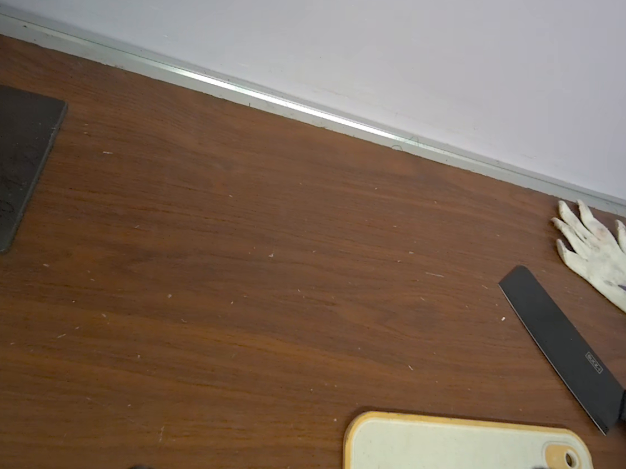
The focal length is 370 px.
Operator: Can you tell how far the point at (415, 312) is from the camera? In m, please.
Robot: 0.362 metres, roughly.
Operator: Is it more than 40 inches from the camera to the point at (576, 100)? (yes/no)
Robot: No.
